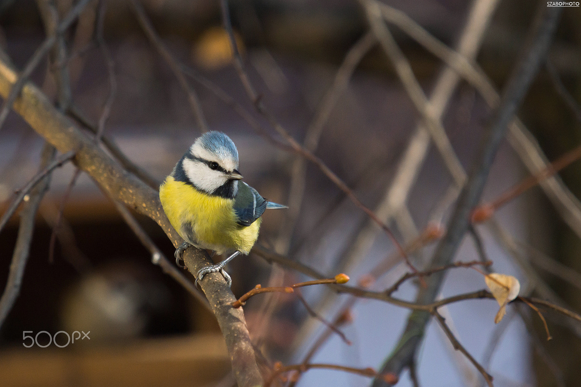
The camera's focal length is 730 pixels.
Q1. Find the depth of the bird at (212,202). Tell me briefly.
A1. In this image, the depth of the bird at (212,202) is roughly 434 mm.

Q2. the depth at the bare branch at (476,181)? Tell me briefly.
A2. The distance from the camera to the bare branch at (476,181) is 471 mm.

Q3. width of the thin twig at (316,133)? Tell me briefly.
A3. The span of the thin twig at (316,133) from edge to edge is 12 mm.

